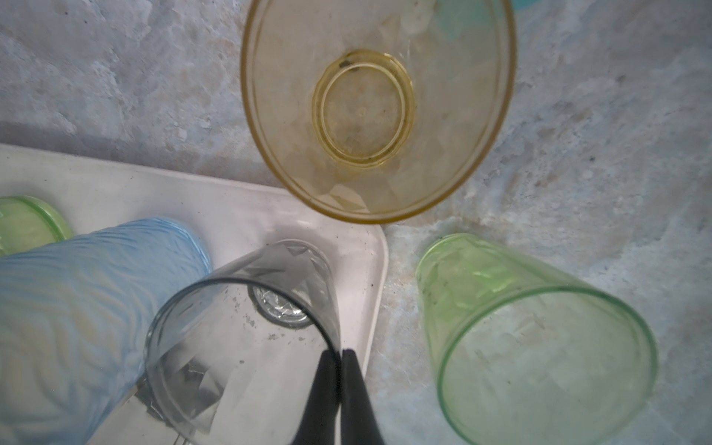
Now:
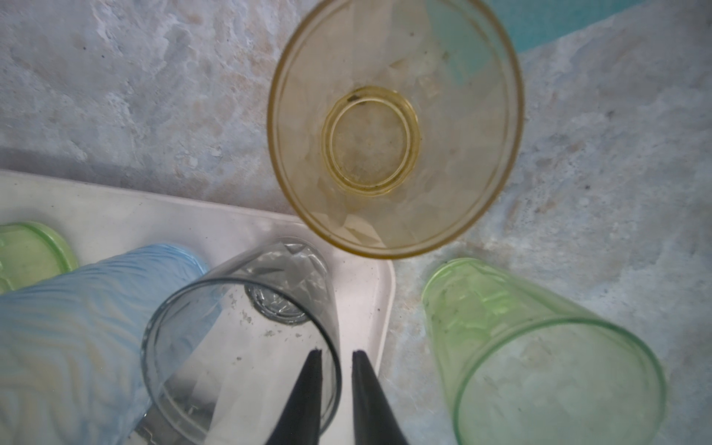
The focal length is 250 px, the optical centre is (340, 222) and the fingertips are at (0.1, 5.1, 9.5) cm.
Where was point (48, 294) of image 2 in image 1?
[37, 260]
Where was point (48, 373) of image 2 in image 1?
[32, 335]
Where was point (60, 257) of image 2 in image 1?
[56, 230]
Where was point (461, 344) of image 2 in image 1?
[448, 315]
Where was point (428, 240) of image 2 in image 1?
[415, 204]
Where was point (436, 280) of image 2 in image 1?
[430, 256]
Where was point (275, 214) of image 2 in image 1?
[266, 187]
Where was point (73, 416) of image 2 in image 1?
[60, 376]
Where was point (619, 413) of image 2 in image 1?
[612, 389]
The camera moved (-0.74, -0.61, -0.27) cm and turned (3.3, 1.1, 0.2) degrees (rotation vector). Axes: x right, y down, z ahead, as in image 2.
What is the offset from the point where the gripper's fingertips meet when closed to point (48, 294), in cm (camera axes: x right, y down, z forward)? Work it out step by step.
Match in image 1: (37, 260)
Lens distortion: small
Corrected for the turn = (37, 260) rotated by (-3.3, -1.1, -0.2) degrees = (22, 277)
Shift in x = 22 - 48 = -26 px
Pixels from centre = 22 - 340 = -318 px
Depth = (focal length * move right - pixels from centre * move ahead) / shift = (250 * (-0.74) - (-318) * (-0.27)) / (-26) = (-185 - 85.86) / (-26) = -270.86 / (-26) = 10.4 cm
Right of the camera ~ -12.2 cm
Down from the camera ~ 2.8 cm
From the fingertips = (right, down, depth) - fingertips = (-12.2, 2.8, 10.4) - (0.1, 5.1, 9.5) = (-12.3, -2.3, 0.9) cm
If I closed now, would that point be between the fingertips? no
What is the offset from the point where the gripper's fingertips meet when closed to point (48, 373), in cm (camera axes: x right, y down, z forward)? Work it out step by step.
Match in image 1: (32, 335)
Lens distortion: small
Corrected for the turn = (32, 335) rotated by (-3.3, -1.1, -0.2) degrees = (11, 357)
Shift in x = 11 - 48 = -37 px
Pixels from centre = 11 - 340 = -329 px
Depth = (focal length * move right - pixels from centre * move ahead) / shift = (250 * (-0.74) - (-329) * (-0.27)) / (-37) = (-185 - 88.83) / (-37) = -273.83 / (-37) = 7.4 cm
Right of the camera ~ -8.7 cm
Down from the camera ~ 4.2 cm
From the fingertips = (right, down, depth) - fingertips = (-8.7, 4.2, 7.4) - (0.1, 5.1, 9.5) = (-8.8, -0.9, -2.1) cm
If I closed now, would that point be between the fingertips? no
